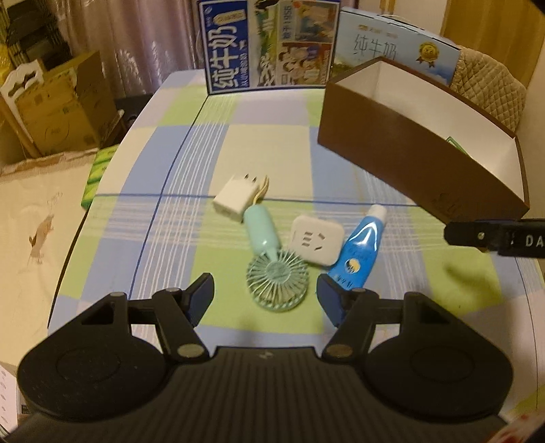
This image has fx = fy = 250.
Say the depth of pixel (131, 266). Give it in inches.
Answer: It's about 10.9 in away.
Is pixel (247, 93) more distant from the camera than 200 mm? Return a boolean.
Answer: true
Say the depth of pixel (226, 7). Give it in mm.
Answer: That's 342 mm.
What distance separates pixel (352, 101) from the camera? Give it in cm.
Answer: That's 30.7 cm.
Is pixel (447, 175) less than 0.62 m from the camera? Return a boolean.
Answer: true
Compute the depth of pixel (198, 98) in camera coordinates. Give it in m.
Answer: Maybe 0.498 m.
